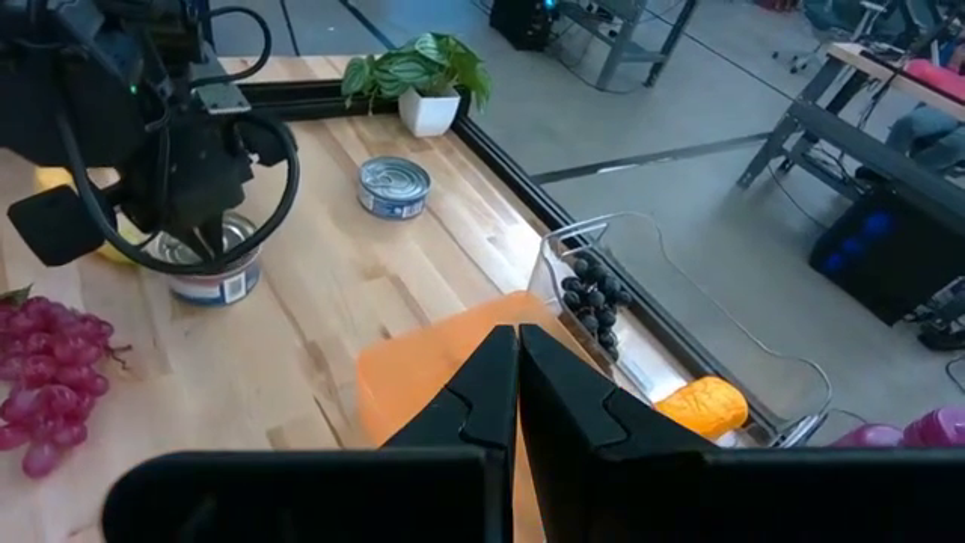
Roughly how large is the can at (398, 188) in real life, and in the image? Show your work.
Actual size: about 8.0 cm
Edge pixels: (358, 184), (427, 192)
Apparent size = sqrt((427 - 358)^2 + (192 - 184)^2) = 69 px
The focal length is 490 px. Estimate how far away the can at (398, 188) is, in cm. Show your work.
Distance = focal length * actual size / apparent size = 490 * 8.0 / 69 = 56.8 cm
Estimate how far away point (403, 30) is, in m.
3.20
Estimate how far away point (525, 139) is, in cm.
260.2
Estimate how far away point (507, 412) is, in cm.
6.8
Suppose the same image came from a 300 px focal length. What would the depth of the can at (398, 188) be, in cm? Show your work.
Distance = focal length * actual size / apparent size = 300 * 8.0 / 69 = 34.8 cm
